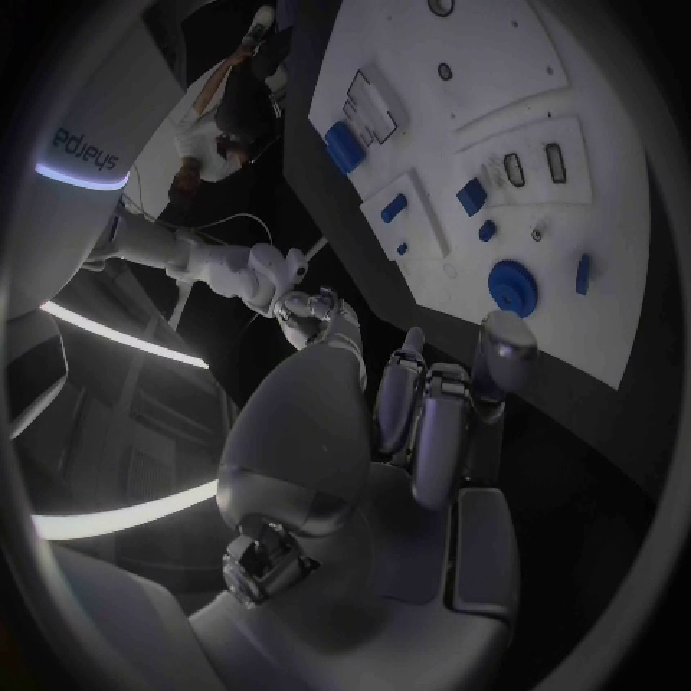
[INFO] range to pixel 481,274: 8.6 inches
[INFO] pixel 271,334 camera distance: 47.2 inches
[INFO] pixel 428,317 camera depth: 18.1 inches
[INFO] depth at pixel 337,222: 21.4 inches
[INFO] farther one between pixel 259,233 and pixel 347,261: Pixel 259,233
[INFO] camera depth of pixel 380,313: 30.3 inches
